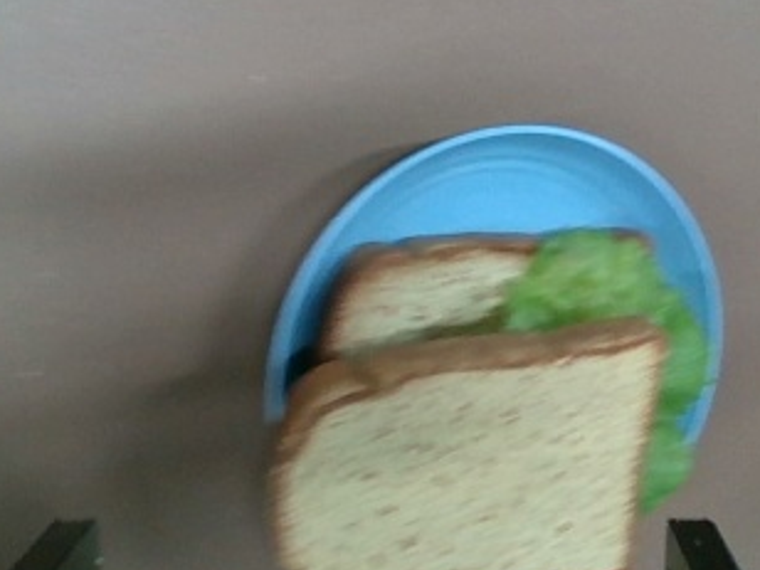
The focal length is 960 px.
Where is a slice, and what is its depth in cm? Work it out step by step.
Location: (457, 470)
Edges: (276, 492), (646, 448)
Size in pixels = √((646 − 276)² + (492 − 448)²) = 373 px
Physical size ≈ 14.4 cm
Distance from the camera = focal length × physical size / size in pixels = 960 × 14.4 / 373 = 37.1 cm
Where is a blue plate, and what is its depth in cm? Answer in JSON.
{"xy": [497, 178], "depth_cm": 39.4}
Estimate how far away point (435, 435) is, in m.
0.344
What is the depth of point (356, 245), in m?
0.377
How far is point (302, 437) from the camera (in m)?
0.331
